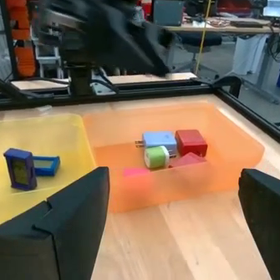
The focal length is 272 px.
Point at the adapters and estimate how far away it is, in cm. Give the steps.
Pixel: (172, 146)
Edge pixels: (142, 135), (176, 145)
Span in pixels = √((176 − 142)² + (145 − 135)²) = 35 px
Actual span ≈ 6.5 cm
Depth = focal length × actual span / span in pixels = 272 × 6.5 / 35 = 50.5 cm
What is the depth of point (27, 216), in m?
0.066
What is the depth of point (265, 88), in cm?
318.3
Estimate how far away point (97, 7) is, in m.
0.259
